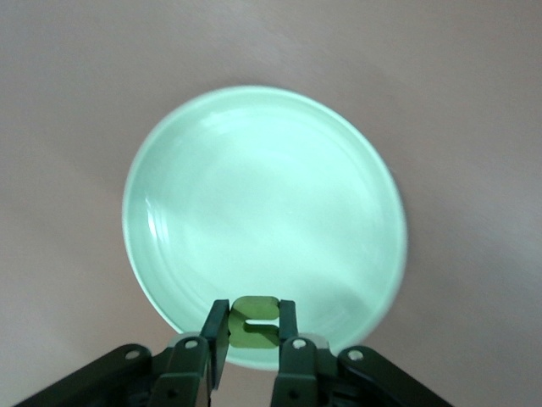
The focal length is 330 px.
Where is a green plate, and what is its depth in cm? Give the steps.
Location: (258, 194)
Opposite edges: (123, 197), (406, 232)
Apparent size = sqrt((406 - 123)**2 + (232 - 197)**2) = 285 px
Actual size ~ 19.6 cm
Distance from the camera = focal length * actual size / apparent size = 330 * 19.6 / 285 = 22.7 cm
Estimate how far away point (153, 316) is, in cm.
29.1
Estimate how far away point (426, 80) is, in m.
0.207
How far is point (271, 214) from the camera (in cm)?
24.1
